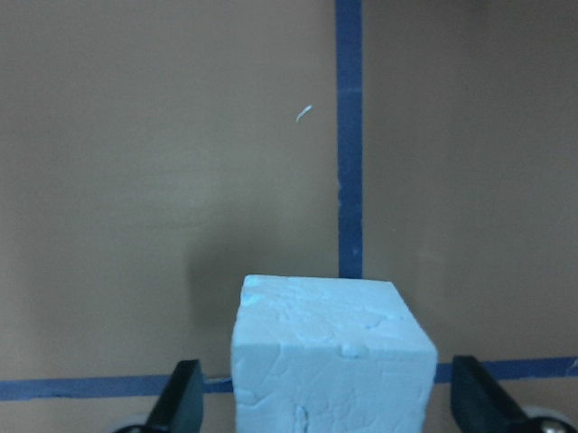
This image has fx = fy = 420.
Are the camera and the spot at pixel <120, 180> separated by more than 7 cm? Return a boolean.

true

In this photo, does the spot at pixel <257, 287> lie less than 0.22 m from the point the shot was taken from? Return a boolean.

true

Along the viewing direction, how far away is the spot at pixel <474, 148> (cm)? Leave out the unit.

16.6

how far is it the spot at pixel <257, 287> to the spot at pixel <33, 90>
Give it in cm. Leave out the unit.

11.3

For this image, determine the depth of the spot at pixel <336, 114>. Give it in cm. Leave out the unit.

16.2

